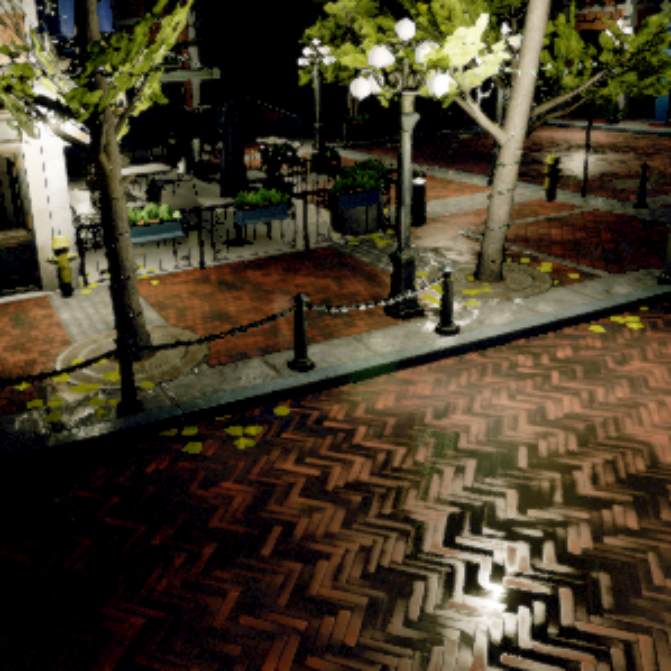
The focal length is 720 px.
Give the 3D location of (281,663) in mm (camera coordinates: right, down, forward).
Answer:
(-367, 1993, 4635)

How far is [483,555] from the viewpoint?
562 centimetres

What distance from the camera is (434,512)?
6067 mm

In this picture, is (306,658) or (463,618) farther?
(463,618)

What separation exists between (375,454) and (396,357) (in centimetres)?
183

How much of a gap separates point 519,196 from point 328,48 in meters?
10.6

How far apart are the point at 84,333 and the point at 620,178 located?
1457cm

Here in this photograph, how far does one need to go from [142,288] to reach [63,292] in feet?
3.97

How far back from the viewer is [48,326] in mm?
9521

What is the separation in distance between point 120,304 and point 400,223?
3654mm

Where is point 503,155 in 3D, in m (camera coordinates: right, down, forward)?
(2.23, -2.49, 10.03)

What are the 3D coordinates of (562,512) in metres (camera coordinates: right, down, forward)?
(1.72, 1.35, 6.11)

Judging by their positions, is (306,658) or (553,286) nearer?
(306,658)

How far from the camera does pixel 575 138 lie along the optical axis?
2580 centimetres

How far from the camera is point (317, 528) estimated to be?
19.2 feet

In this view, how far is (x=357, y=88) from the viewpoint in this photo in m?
8.22

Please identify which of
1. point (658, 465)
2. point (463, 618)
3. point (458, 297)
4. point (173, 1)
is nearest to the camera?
point (463, 618)

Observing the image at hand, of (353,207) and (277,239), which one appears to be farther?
(277,239)

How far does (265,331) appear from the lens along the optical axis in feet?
30.6

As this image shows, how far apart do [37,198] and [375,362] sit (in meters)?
5.82

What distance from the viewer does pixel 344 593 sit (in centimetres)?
520

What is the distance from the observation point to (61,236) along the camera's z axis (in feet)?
33.6

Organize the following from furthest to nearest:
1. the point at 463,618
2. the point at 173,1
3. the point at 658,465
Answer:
the point at 173,1, the point at 658,465, the point at 463,618
